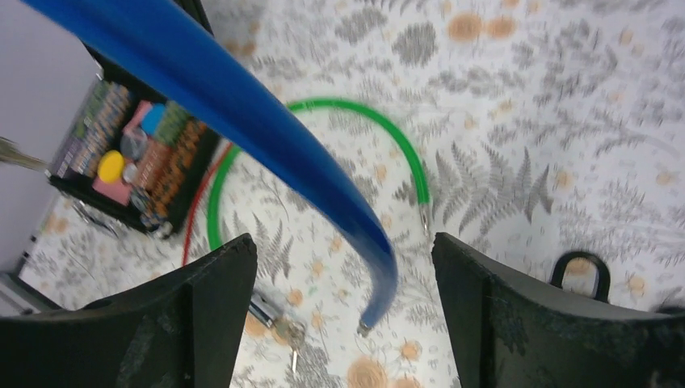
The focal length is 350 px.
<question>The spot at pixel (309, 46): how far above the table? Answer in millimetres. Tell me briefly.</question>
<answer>The spot at pixel (309, 46) is 0 millimetres above the table.</answer>
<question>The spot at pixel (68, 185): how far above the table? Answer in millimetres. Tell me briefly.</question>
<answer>Relative to the table, the height of the spot at pixel (68, 185) is 39 millimetres.</answer>
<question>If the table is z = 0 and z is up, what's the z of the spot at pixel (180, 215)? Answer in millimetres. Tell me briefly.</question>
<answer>Measured up from the table, the spot at pixel (180, 215) is at 17 millimetres.</answer>
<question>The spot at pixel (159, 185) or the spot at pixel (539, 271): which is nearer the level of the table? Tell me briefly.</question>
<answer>The one that's lower is the spot at pixel (539, 271).</answer>
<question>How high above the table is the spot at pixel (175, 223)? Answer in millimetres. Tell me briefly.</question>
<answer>Relative to the table, the height of the spot at pixel (175, 223) is 20 millimetres.</answer>
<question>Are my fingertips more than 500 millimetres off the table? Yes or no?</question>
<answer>no</answer>
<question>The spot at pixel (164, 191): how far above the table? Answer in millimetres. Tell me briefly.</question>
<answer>Measured up from the table, the spot at pixel (164, 191) is at 38 millimetres.</answer>
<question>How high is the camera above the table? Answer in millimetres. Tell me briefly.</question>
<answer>The lens's height over the table is 370 millimetres.</answer>
